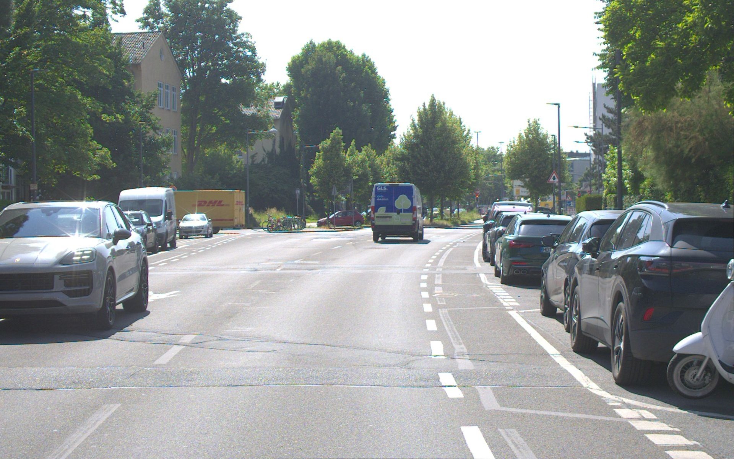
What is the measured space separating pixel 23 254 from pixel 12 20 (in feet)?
31.4

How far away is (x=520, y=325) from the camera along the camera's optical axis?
17430mm

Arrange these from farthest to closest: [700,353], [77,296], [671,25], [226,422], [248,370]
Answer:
[671,25]
[77,296]
[248,370]
[700,353]
[226,422]

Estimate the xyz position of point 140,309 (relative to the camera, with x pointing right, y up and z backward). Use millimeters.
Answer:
(-3415, -1280, -19998)

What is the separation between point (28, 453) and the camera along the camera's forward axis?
26.8 ft

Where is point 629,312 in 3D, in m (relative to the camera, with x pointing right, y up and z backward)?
(2.31, -0.76, -11.44)

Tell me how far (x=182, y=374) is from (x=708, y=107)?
1928 centimetres

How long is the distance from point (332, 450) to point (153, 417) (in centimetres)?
192

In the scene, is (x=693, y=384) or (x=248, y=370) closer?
(x=693, y=384)

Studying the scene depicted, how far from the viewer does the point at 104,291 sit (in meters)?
16.9

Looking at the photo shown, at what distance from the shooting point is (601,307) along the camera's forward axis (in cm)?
1330

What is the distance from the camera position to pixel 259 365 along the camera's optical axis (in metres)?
12.9

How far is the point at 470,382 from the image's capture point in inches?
456

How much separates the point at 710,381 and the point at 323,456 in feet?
11.6

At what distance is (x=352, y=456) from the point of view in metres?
8.12

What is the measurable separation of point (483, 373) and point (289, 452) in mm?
4246

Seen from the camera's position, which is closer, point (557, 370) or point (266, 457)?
point (266, 457)

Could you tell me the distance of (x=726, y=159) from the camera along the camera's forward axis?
28416mm

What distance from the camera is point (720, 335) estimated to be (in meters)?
9.89

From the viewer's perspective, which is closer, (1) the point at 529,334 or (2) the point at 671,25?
(1) the point at 529,334

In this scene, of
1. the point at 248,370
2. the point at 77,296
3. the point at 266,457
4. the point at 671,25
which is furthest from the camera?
the point at 671,25

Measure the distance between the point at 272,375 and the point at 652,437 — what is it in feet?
14.2

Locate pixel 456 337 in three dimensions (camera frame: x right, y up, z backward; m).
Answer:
(1.11, -1.34, -15.73)
